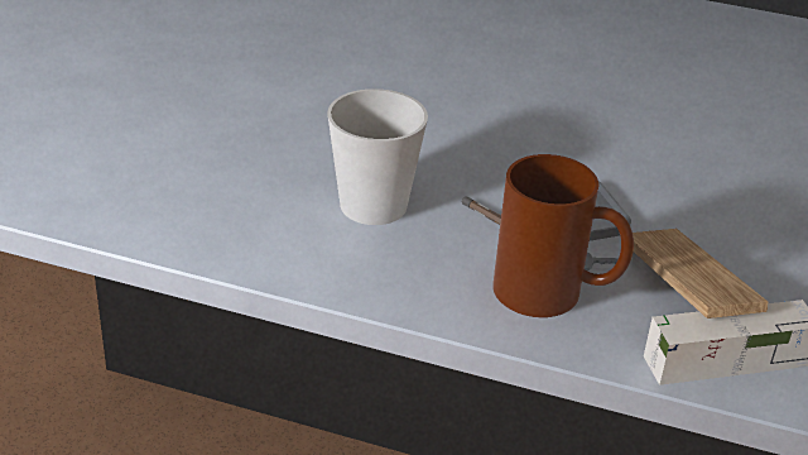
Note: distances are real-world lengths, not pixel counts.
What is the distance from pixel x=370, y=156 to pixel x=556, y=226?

184 millimeters

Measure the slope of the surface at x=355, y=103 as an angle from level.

82°

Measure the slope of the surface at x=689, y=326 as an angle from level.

0°

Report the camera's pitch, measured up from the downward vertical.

54°

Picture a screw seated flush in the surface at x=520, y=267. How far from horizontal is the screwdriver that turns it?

0°

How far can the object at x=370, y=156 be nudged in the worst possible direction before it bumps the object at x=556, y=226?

100 millimeters

